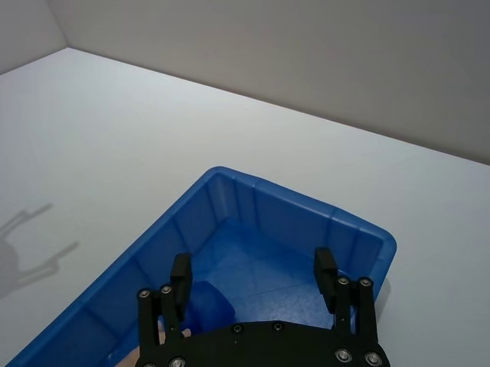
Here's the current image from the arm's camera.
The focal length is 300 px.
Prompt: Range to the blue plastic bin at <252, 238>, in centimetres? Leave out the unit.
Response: 31.7

